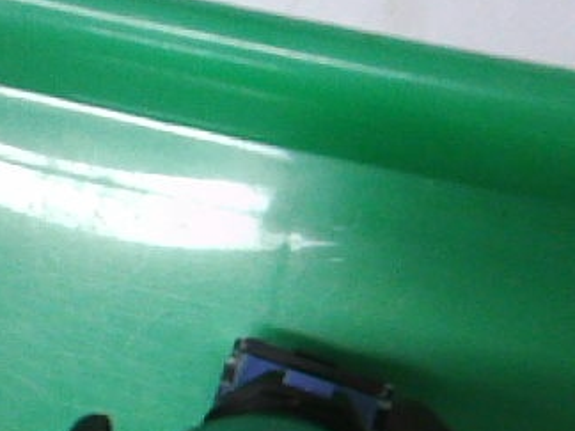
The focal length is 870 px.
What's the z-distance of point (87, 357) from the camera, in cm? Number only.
17.9
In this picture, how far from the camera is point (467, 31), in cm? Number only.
17.0
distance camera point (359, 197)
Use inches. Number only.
6.8
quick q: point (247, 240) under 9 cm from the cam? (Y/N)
N
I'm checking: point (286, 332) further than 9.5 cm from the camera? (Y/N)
Y
